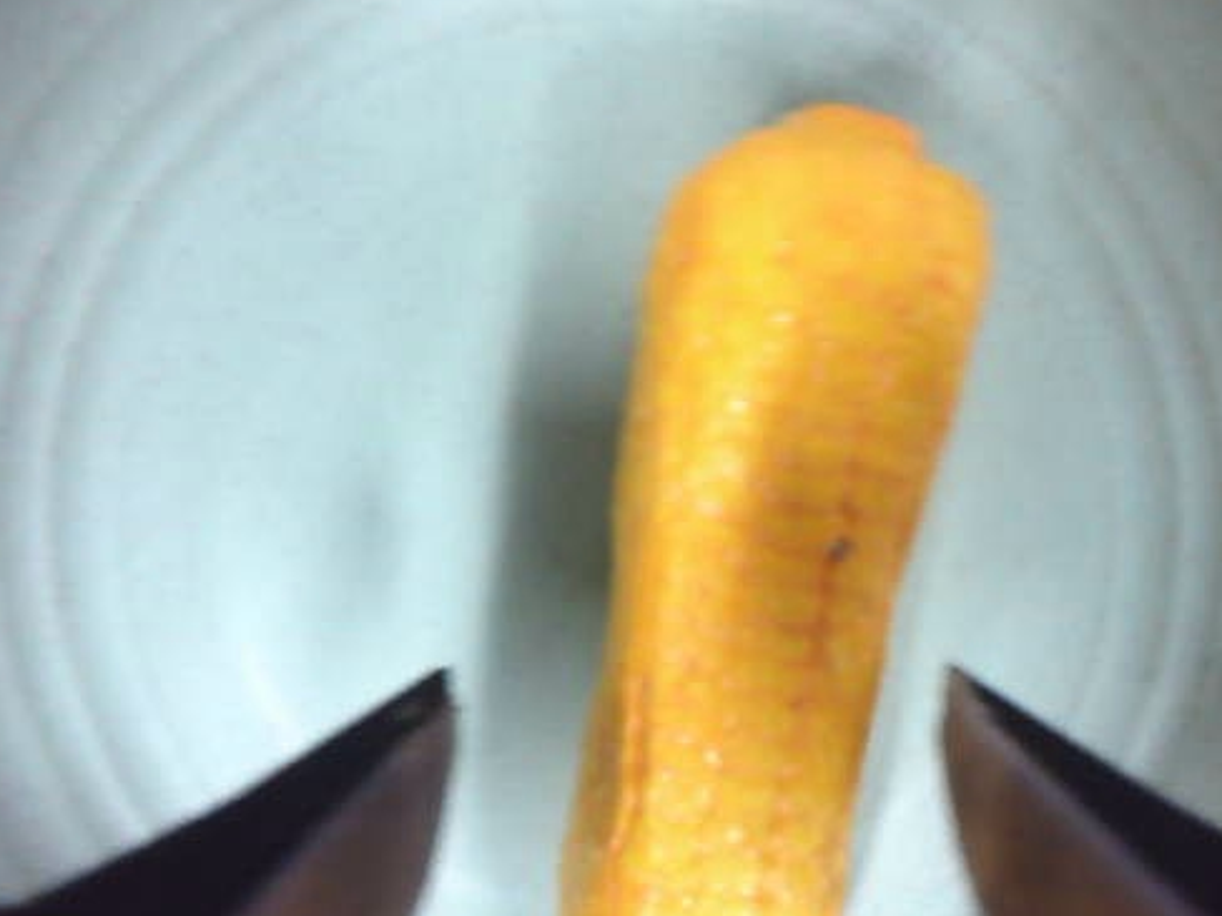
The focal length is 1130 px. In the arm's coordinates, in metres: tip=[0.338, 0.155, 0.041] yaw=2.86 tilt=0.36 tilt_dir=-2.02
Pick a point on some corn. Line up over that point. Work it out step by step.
Corn: pixel (814, 294)
Where the gripper would land: (701, 697)
Error right in the image ≈ 0.010 m
Error up in the image ≈ 0.045 m
Image right, in the arm's axes = (cos(yaw), sin(yaw)) = (cos(2.86), sin(2.86)) = (-0.961, 0.278)
Image up, in the arm's axes = (-sin(yaw), cos(yaw)) = (-0.278, -0.961)
Move = error right × image right + error up × image up = 0.010 × (-0.961, 0.278) + 0.045 × (-0.278, -0.961) = (-0.022, -0.040) m
Goal = tip + move = (0.338, 0.155) + (-0.022, -0.040) = (0.316, 0.115) m
Length of the move = √((-0.022)² + (-0.040)²) = 0.046 m
Already lined up (within 0.02 m)? 0.046 ≥ 0.02, so no
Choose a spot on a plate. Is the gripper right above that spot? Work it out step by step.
Plate: pixel (277, 181)
Where the gripper would land: (701, 697)
Error right in the image ≈ -0.055 m
Error up in the image ≈ 0.063 m
Image right, in the arm's axes = (cos(yaw), sin(yaw)) = (cos(2.86), sin(2.86)) = (-0.961, 0.278)
Image up, in the arm's axes = (-sin(yaw), cos(yaw)) = (-0.278, -0.961)
Move = error right × image right + error up × image up = -0.055 × (-0.961, 0.278) + 0.063 × (-0.278, -0.961) = (0.035, -0.076) m
Goal = tip + move = (0.338, 0.155) + (0.035, -0.076) = (0.373, 0.079) m
Length of the move = √(0.035² + (-0.076)²) = 0.084 m
Lined up (within 0.02 m)? 0.084 ≥ 0.02, so no
